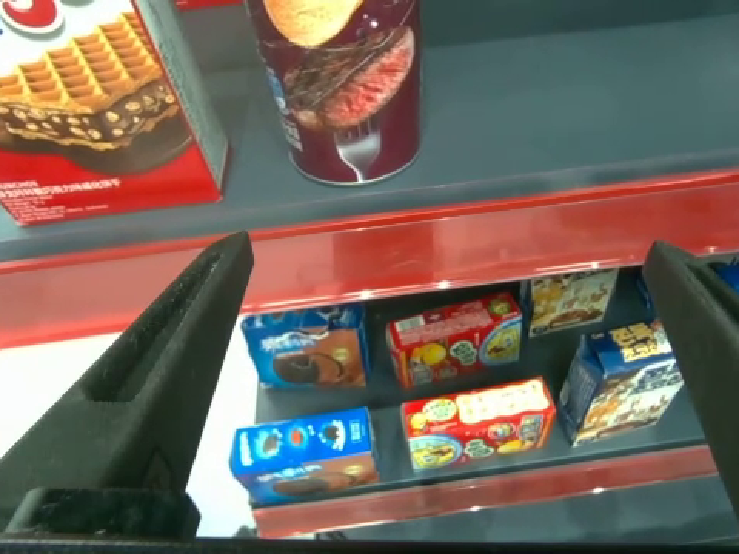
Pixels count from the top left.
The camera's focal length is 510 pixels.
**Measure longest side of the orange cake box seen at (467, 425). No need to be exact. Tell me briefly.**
Maybe 0.13 metres.

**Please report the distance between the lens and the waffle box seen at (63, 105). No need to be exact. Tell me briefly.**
I'd say 0.17 metres.

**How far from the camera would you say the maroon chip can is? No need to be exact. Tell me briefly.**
I'd estimate 0.17 metres.

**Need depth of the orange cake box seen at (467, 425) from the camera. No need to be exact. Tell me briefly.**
The camera is 0.44 metres from the orange cake box seen at (467, 425).

